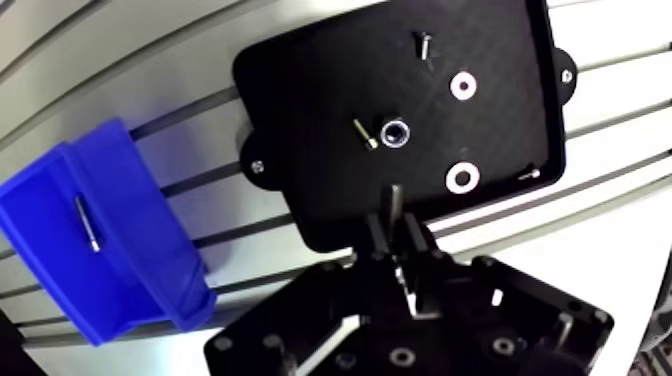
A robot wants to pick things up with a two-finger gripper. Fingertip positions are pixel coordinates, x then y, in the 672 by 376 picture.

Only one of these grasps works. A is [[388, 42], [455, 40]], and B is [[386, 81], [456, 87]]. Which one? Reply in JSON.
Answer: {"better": "A", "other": "misses"}

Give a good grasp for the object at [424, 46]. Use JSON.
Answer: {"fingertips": [[389, 35], [454, 52]]}

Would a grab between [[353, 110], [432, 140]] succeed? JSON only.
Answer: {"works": true}

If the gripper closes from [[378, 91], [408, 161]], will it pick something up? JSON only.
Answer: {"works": true}

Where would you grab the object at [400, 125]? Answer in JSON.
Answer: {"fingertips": [[366, 110], [417, 147]]}

